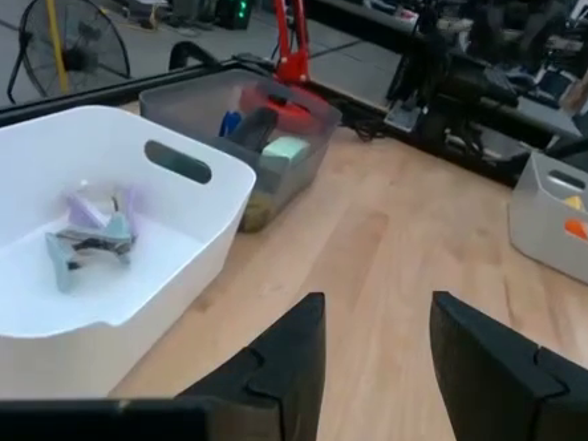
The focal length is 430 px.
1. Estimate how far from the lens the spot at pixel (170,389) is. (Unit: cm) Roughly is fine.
25 centimeters
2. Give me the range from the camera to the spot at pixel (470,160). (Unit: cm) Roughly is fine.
70 centimeters
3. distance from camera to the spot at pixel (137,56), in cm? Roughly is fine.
341 centimeters
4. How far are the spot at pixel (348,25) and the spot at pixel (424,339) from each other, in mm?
891 millimeters
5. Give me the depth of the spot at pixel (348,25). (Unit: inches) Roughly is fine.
40 inches
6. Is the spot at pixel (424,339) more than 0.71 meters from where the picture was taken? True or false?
false
